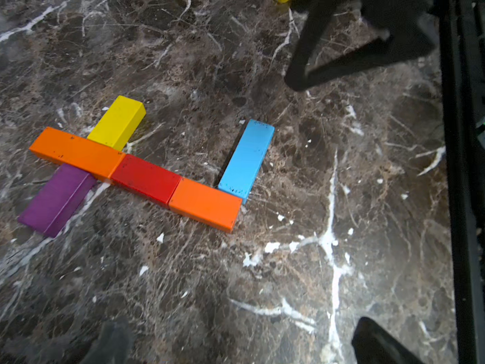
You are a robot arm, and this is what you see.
Q1. image from the wrist: is it up or down to get on the yellow block at (112,132)
Tell me briefly.
A1. Head up to aim at the yellow block at (112,132).

Q2. Euclidean distance, fingertips → the purple block at (49,211)? Tell me briefly.
A2. It measures 19 centimetres.

Q3. From the wrist camera, does the yellow block at (112,132) show up left or right of the gripper? Tell me briefly.
A3. Left, I think.

Q4. Could you estimate how far the yellow block at (112,132) is from the camera? Tell me briefly.
A4. Somewhere near 23 centimetres.

